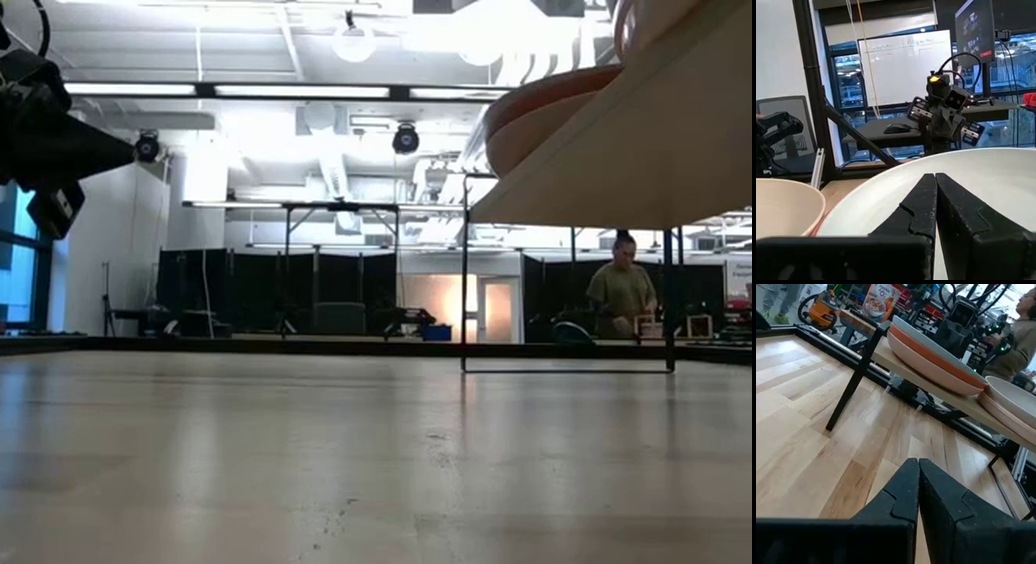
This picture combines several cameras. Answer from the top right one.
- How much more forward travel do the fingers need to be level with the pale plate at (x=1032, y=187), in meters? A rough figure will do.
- I'd say 0.07 meters.
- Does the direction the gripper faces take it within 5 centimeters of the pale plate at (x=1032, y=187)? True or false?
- false
